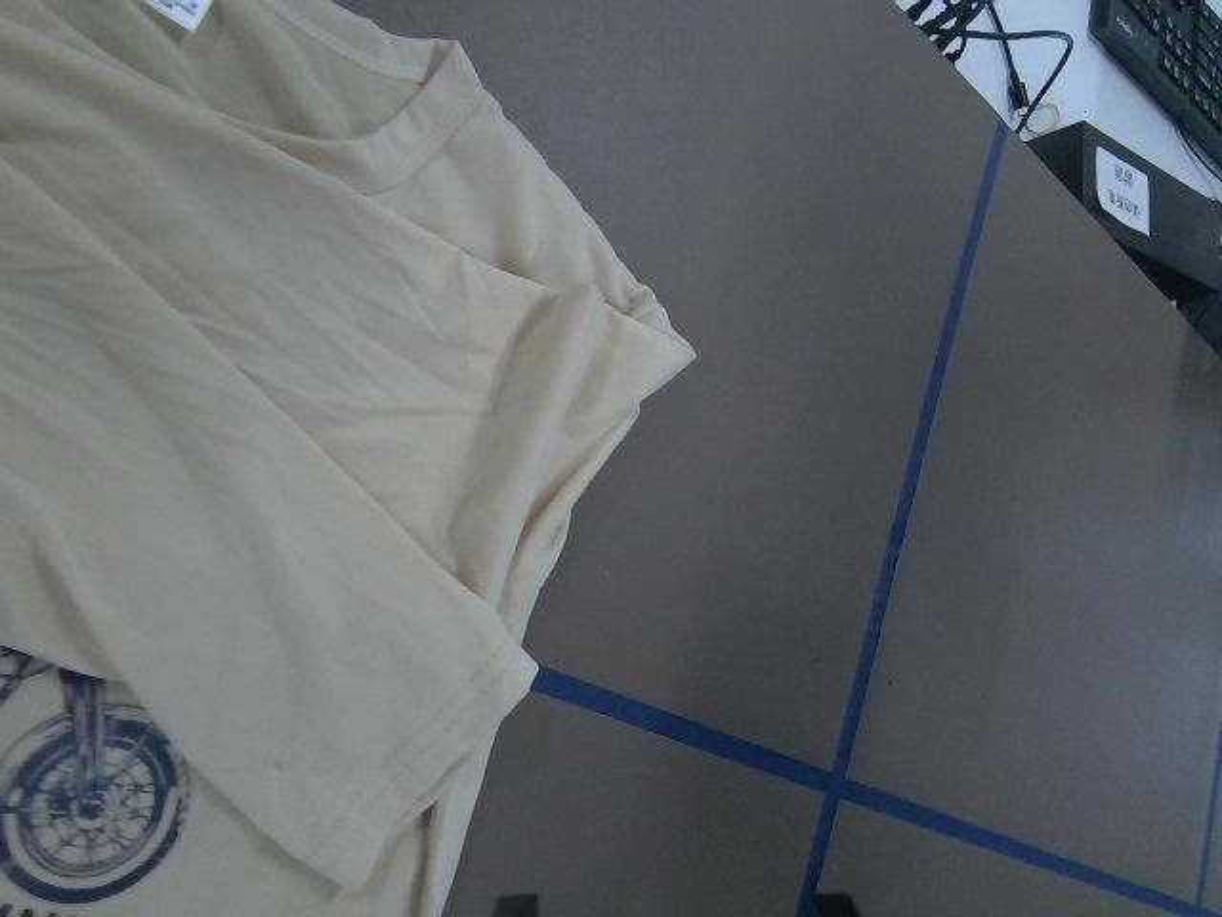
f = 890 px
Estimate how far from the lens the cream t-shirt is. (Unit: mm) 295 millimeters
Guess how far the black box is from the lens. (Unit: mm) 737 millimeters
